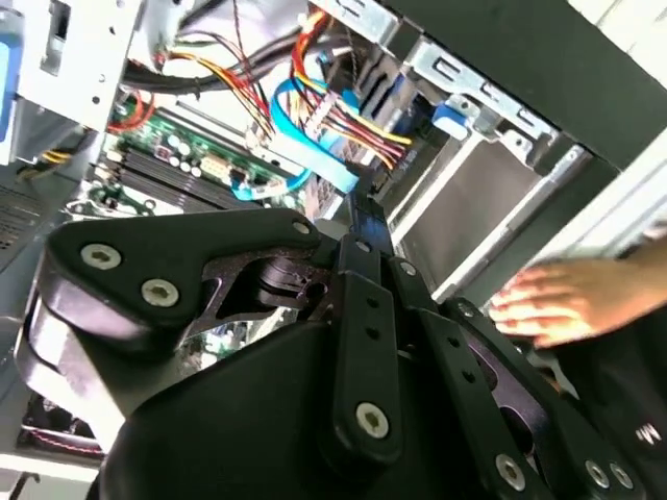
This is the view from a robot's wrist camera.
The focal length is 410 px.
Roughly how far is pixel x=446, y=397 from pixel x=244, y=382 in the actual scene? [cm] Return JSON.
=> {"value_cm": 3.9}
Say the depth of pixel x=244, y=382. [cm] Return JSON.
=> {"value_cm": 6.9}
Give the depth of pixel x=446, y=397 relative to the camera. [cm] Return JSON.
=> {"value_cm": 8.0}
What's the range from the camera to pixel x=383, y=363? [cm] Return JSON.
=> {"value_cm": 7.8}
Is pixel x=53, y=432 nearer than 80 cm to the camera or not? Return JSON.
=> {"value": true}
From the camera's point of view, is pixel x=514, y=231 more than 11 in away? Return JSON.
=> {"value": false}
